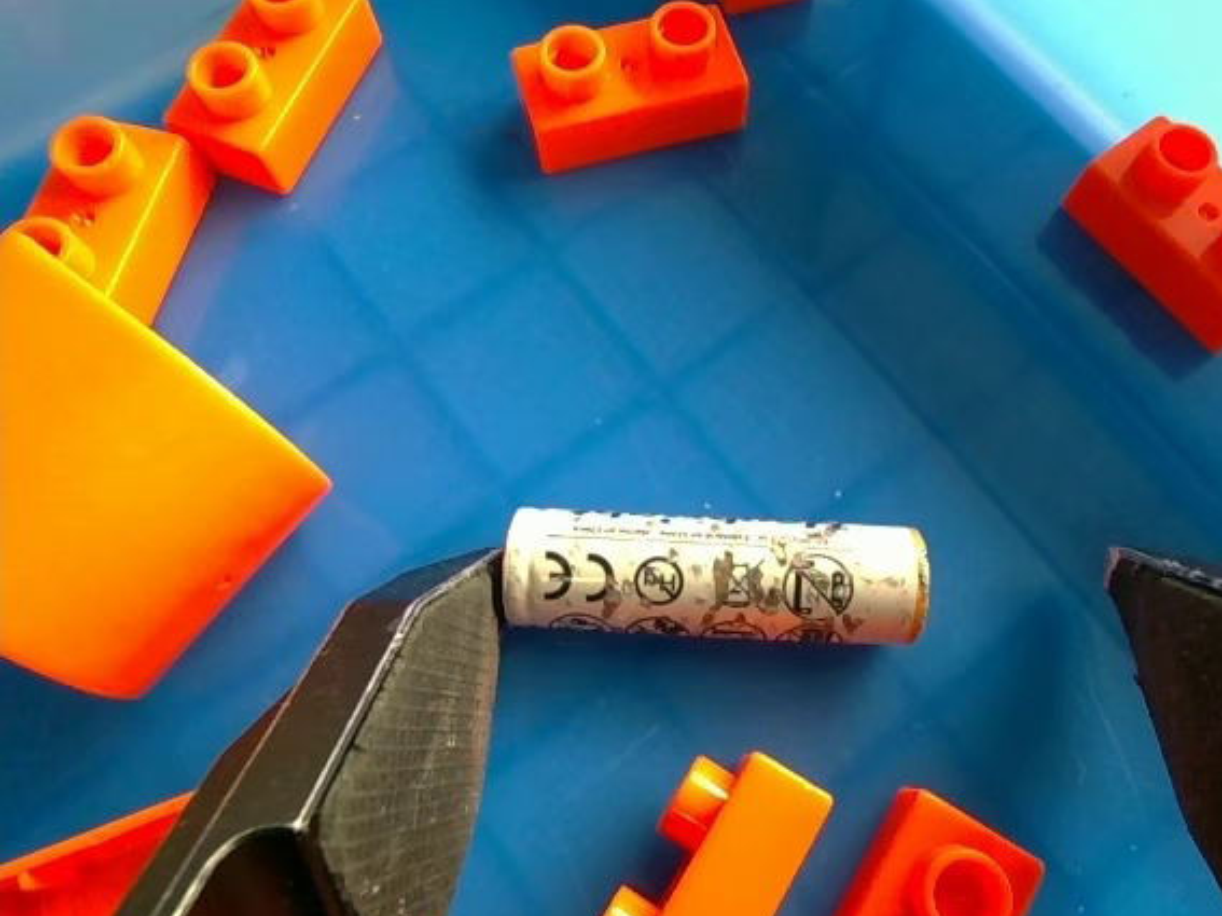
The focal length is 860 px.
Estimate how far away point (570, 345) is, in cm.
12.2
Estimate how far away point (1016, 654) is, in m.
0.11
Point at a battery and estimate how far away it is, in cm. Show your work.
Location: (716, 580)
Edges: (500, 567), (929, 588)
Apparent size = sqrt((929 - 500)^2 + (588 - 567)^2) = 430 px
Actual size: about 4.8 cm
Distance = focal length * actual size / apparent size = 860 * 4.8 / 430 = 9.6 cm
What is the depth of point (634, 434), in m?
0.12
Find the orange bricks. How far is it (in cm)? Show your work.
Location: (630, 80)
Edges: (527, 108), (741, 56)
Apparent size = sqrt((741 - 527)^2 + (108 - 56)^2) = 220 px
Actual size: about 3.3 cm
Distance = focal length * actual size / apparent size = 860 * 3.3 / 220 = 12.9 cm
